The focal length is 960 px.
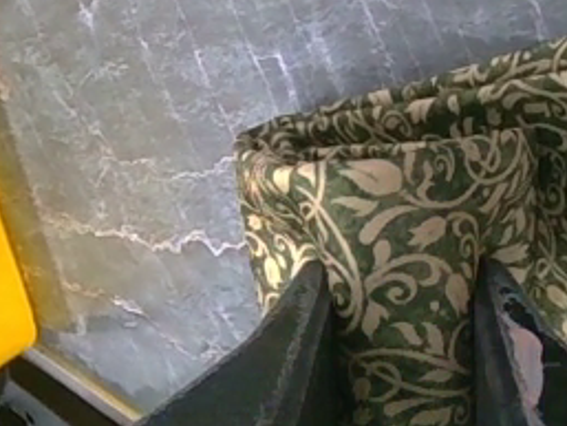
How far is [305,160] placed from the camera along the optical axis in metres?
0.127

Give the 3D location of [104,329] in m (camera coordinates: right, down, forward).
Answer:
(-0.053, 0.036, 0.306)

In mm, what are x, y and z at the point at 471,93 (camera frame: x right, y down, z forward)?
(28, -18, 140)

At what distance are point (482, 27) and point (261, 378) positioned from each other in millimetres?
71

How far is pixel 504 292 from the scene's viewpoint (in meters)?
0.120

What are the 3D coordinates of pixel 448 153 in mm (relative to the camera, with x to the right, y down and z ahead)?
(21, -8, 119)

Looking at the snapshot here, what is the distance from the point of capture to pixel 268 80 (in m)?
0.188

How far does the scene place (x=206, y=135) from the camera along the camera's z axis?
21.4 centimetres

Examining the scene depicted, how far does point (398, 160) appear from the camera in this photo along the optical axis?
0.382 ft

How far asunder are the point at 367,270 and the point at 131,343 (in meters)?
0.190

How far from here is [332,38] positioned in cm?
17.0

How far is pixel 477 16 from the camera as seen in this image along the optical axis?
0.142 metres

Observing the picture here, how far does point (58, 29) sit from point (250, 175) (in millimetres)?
123

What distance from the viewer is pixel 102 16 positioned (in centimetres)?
22.5

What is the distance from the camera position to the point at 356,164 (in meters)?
0.116

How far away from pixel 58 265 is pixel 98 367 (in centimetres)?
3.8
